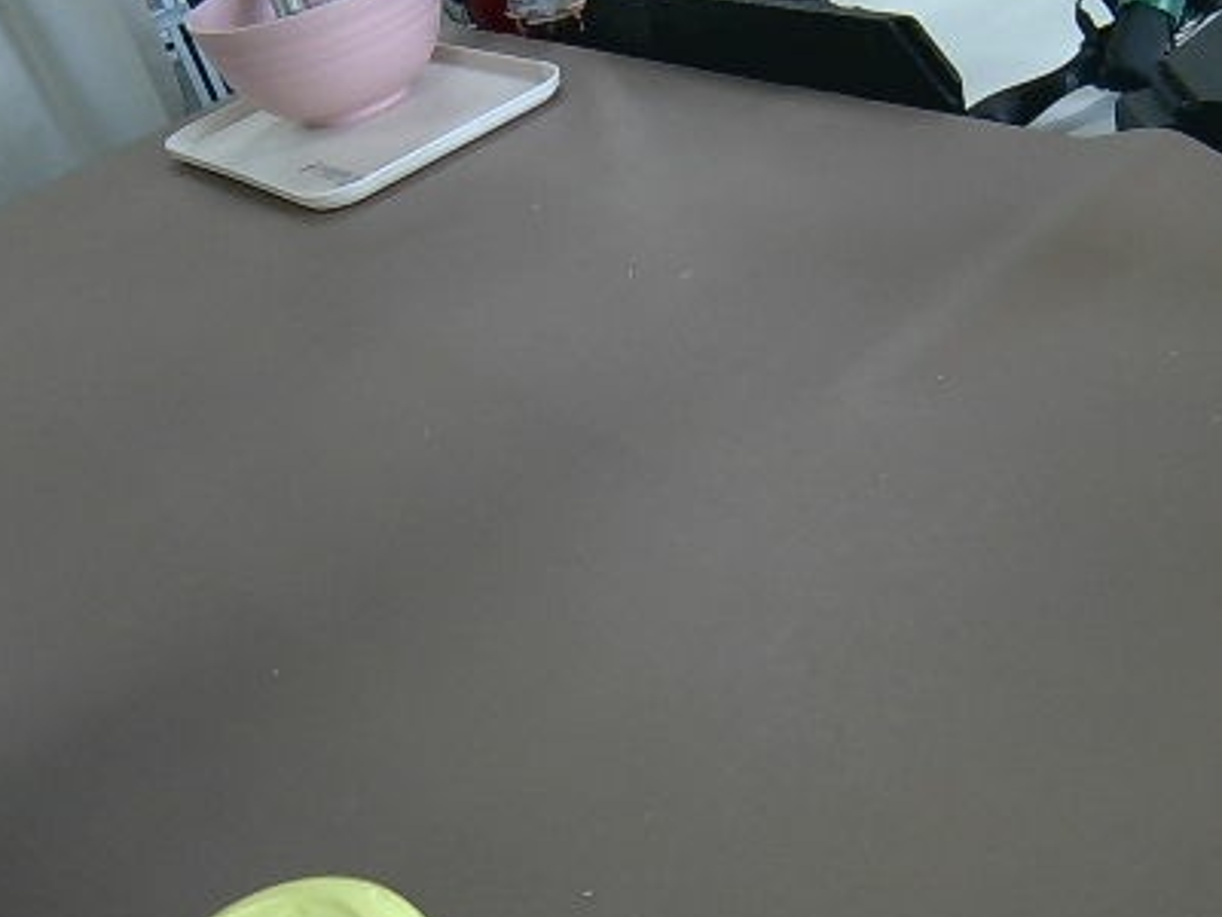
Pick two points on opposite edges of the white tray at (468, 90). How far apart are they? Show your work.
Real size ≈ 26.0 cm
Edges: (220, 171), (556, 81)
Size in the image = √((556 − 220)² + (171 − 81)²) = 348 px
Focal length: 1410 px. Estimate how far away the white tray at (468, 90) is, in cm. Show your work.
Depth = focal length × real size ÷ size in the image = 1410 × 26.0 ÷ 348 = 105.3 cm
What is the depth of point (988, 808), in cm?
41.8
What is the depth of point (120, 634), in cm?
61.2
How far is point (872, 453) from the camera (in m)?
0.57
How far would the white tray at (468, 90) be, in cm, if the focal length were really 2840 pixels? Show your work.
Depth = focal length × real size ÷ size in the image = 2840 × 26.0 ÷ 348 = 212.2 cm
